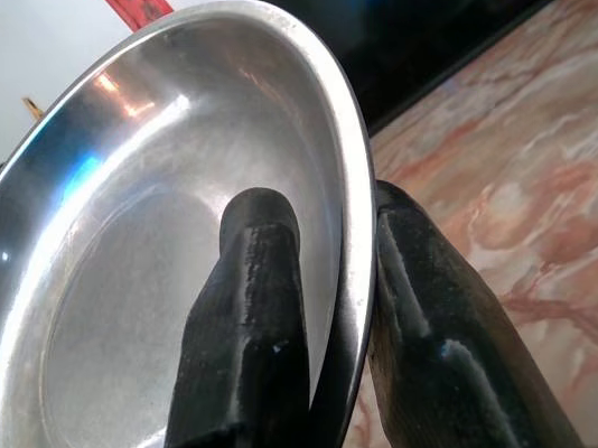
What is the true 3D distance from pixel <292, 173> to pixel <149, 289>?

6.6 cm.

How far from the camera would you say pixel <301, 46> is?

10.8 cm.

Range to pixel <62, 440>?

14.3 cm.

Between pixel <451, 224> and pixel <301, 46>, what's the distance?

35.6 cm.

What's the 3D distance pixel <264, 11> to pixel <270, 55>?

1.1 cm.

